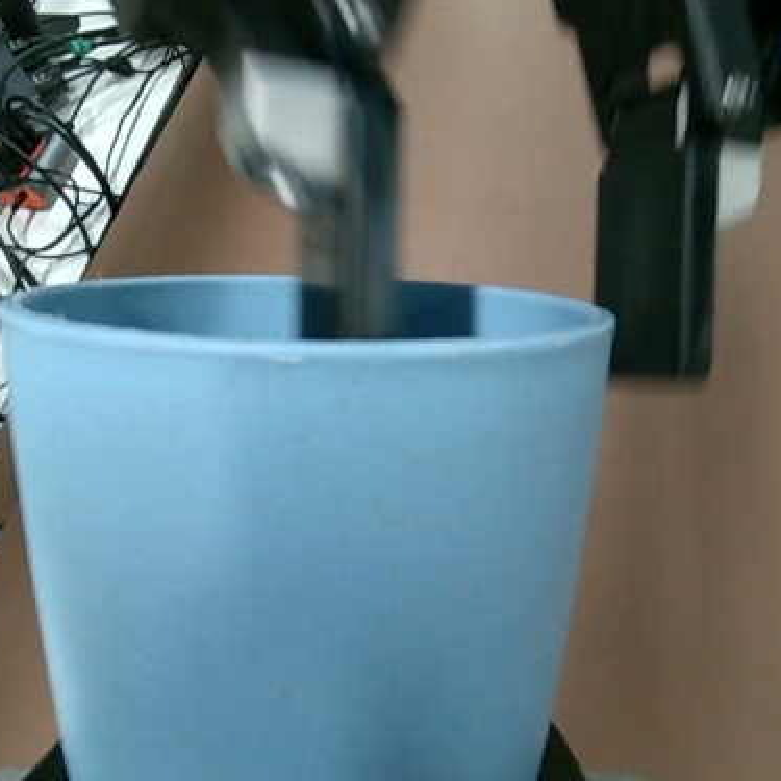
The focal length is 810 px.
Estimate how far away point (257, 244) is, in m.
0.778
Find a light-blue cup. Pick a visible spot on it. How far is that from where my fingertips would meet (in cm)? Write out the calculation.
Where the fingertips would meet: pixel (324, 712), depth ≈ 16.4 cm
Light-blue cup: pixel (307, 548), depth ≈ 8.2 cm
Forward = object depth - fingertip depth = 8.2 - 16.4 = -8.2 cm
Right of the fingertips ≈ 0.3 cm
Down from the fingertips ≈ -4.8 cm
Total distance = √(forward² + right² + down²) = √((-8.2)² + 0.3² + (-4.8)²) = 9.5 cm
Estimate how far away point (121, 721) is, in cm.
9.4
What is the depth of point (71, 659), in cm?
9.6
